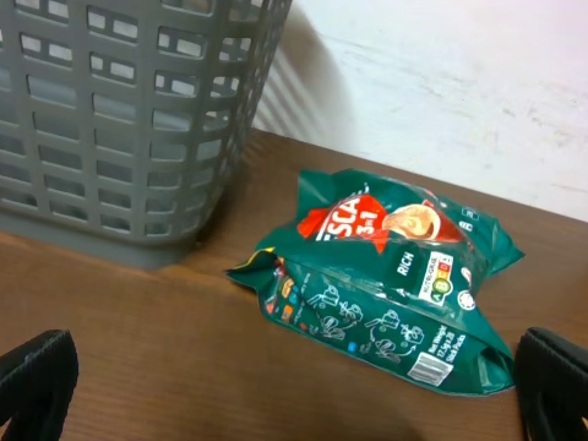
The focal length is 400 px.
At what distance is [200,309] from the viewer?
1.017 feet

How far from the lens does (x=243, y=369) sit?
277 mm

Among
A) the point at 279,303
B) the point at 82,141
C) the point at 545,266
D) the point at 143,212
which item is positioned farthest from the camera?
the point at 545,266

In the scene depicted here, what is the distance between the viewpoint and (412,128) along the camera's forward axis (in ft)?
1.953

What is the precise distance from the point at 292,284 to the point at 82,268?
0.542ft

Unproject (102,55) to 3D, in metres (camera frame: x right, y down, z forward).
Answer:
(-0.096, -0.083, 0.200)

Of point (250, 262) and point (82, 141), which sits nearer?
point (82, 141)

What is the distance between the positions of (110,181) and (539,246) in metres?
0.546

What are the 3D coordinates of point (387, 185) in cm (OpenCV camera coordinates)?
(9.3, -3.4, 39.2)

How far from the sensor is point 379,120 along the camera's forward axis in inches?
23.32

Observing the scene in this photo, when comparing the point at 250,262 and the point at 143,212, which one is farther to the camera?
the point at 250,262

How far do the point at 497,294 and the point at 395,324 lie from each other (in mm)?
218

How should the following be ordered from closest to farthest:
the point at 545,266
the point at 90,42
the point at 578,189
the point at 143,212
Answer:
the point at 90,42
the point at 143,212
the point at 545,266
the point at 578,189

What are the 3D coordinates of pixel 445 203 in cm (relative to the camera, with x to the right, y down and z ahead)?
(14.9, -1.6, 38.7)

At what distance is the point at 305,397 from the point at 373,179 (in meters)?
0.226

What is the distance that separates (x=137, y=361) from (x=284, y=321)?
4.27 inches

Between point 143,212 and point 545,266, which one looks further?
point 545,266

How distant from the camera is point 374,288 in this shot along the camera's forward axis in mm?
271

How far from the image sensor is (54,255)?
0.316 meters

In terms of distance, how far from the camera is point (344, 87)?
0.570 meters

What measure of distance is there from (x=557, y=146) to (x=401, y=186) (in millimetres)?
367

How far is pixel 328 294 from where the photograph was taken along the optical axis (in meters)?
0.282

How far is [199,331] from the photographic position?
293mm
